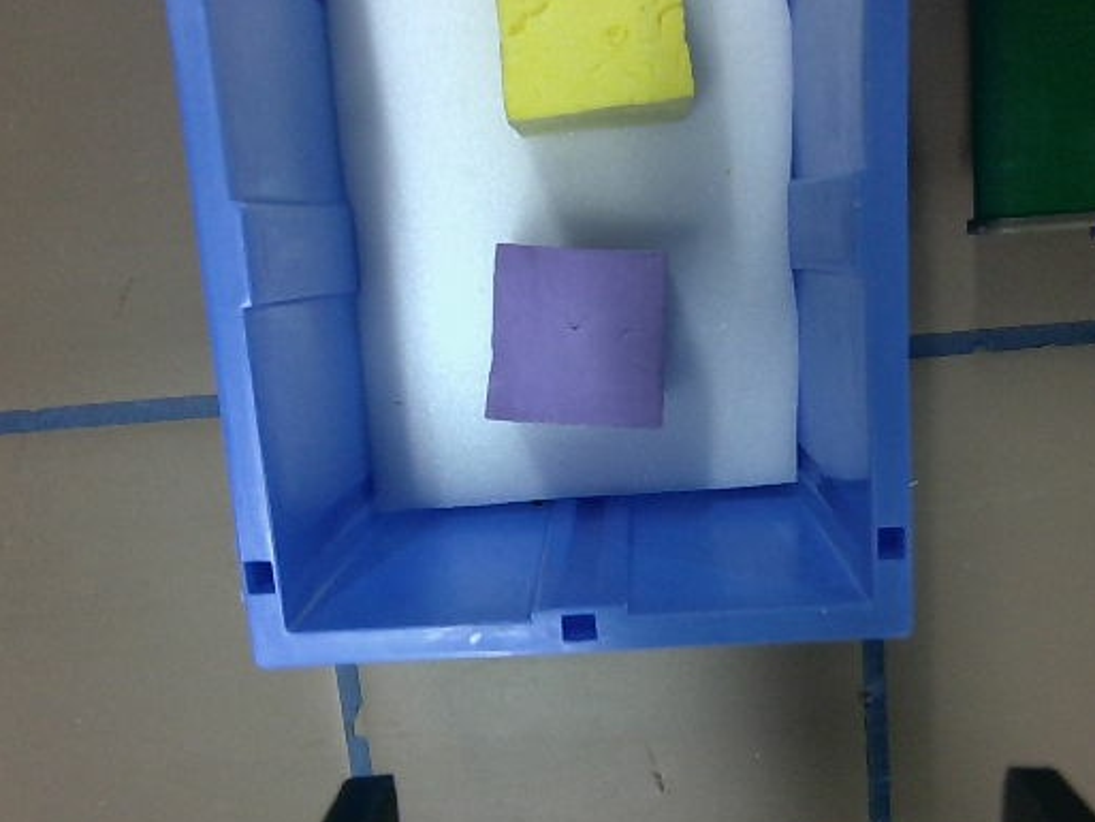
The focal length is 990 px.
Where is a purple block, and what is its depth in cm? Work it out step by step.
Position in the image: (577, 334)
Opposite edges: (573, 426), (582, 249)
Size in pixels = sqrt((582 - 573)**2 + (426 - 249)**2) = 177 px
True size ~ 6.0 cm
Depth = focal length * true size / size in pixels = 990 * 6.0 / 177 = 33.6 cm
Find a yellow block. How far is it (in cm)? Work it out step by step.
Position in the image: (590, 24)
Opposite edges: (501, 29), (684, 16)
Size in pixels = sqrt((684 - 501)**2 + (29 - 16)**2) = 183 px
True size ~ 5.8 cm
Depth = focal length * true size / size in pixels = 990 * 5.8 / 183 = 31.4 cm
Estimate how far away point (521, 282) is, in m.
0.334
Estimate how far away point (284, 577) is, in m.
0.305
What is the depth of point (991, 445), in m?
0.426
